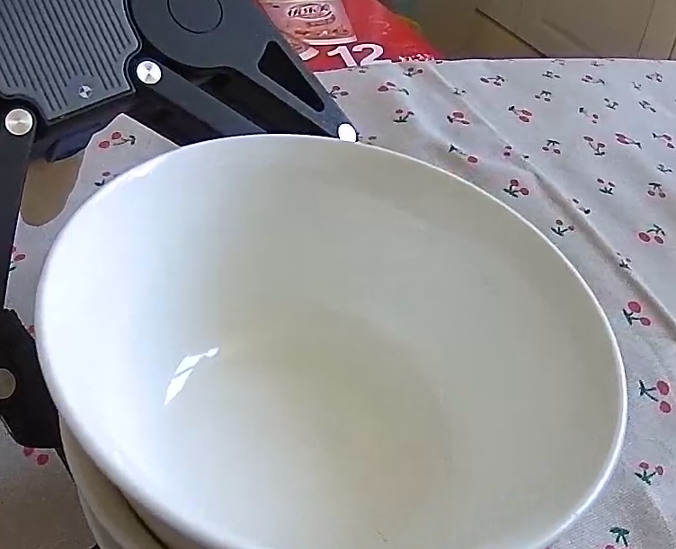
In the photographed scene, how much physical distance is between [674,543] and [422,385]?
12.2cm

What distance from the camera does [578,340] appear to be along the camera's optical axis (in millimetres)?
125

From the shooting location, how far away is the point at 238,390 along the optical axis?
0.139 meters

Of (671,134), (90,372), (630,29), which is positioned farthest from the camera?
(630,29)

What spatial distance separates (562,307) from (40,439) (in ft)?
0.401

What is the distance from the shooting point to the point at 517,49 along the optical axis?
1679 millimetres

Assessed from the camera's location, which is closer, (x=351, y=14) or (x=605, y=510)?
(x=605, y=510)

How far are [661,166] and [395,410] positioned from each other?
30.0 cm

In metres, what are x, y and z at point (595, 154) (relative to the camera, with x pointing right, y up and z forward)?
(0.145, 0.072, 0.360)

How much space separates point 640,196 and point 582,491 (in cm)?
28.3

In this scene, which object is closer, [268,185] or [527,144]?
[268,185]

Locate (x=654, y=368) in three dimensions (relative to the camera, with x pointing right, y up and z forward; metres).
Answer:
(0.127, -0.034, 0.246)

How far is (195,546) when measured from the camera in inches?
3.31

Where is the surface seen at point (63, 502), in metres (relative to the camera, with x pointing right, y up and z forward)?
(-0.084, -0.067, 0.182)

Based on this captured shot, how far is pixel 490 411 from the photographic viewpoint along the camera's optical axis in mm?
134

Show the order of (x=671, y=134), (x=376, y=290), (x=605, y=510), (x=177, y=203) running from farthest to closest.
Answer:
(x=671, y=134)
(x=605, y=510)
(x=376, y=290)
(x=177, y=203)

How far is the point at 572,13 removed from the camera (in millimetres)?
1467

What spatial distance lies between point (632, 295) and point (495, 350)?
16.9 centimetres

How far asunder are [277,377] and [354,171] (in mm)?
49

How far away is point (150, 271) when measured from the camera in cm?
12.9

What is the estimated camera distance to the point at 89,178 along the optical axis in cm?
30.1

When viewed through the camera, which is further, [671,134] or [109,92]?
[671,134]

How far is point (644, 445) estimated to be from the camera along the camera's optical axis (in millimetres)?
220
